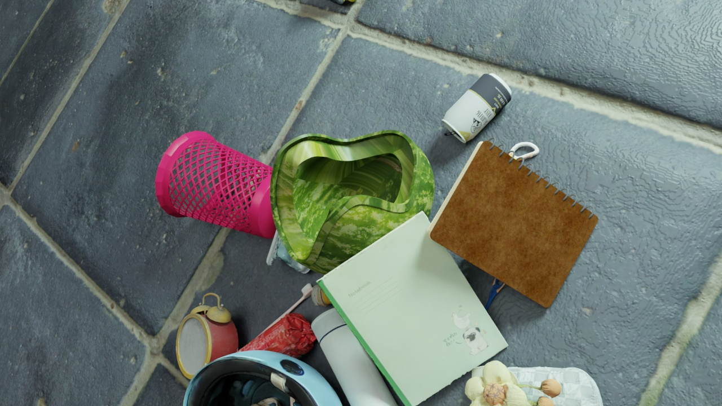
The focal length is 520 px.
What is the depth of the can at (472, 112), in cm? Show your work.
Edge pixels: (502, 79), (447, 135)
True size ≈ 13.5 cm
Size in the image = √((502 - 447)² + (135 - 79)²) = 78 px
Depth = focal length × true size / size in the image = 520 × 13.5 / 78 = 90.0 cm
